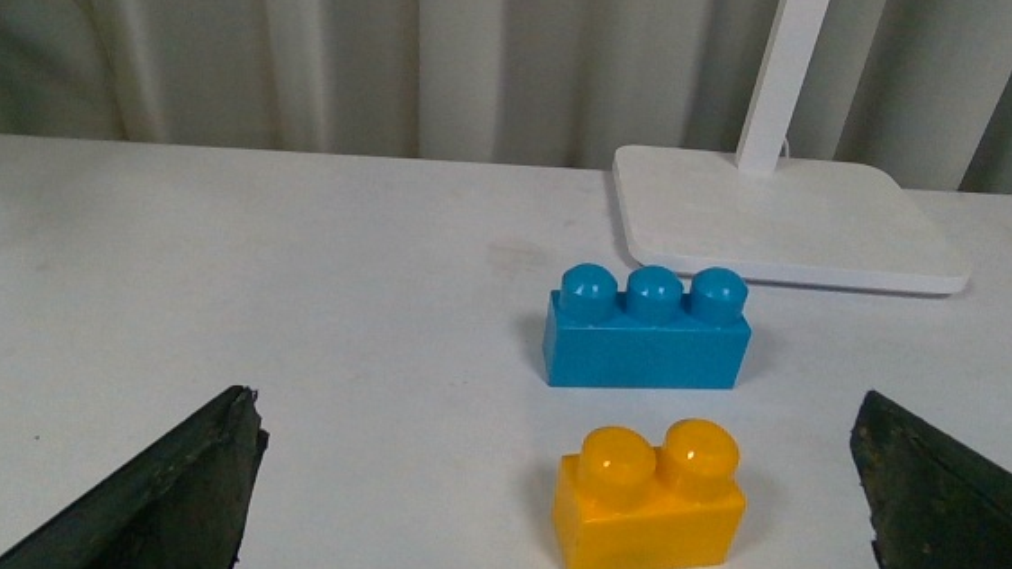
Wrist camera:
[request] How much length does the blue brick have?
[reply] 10.0 cm
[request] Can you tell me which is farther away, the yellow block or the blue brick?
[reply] The blue brick
